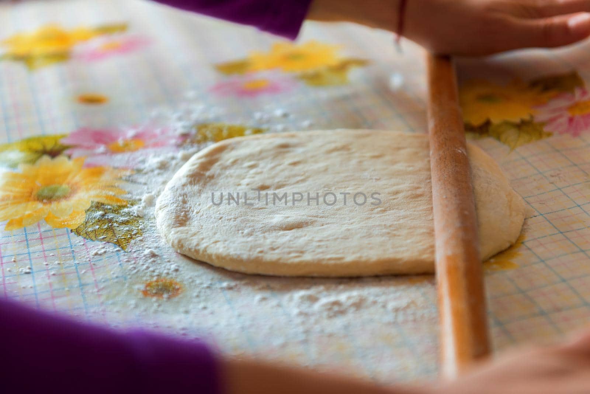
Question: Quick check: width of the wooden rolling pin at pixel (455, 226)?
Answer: 1.4 inches

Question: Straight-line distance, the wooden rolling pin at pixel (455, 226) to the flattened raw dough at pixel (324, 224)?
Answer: 4.7 inches

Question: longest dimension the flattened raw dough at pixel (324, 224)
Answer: 13.1 inches

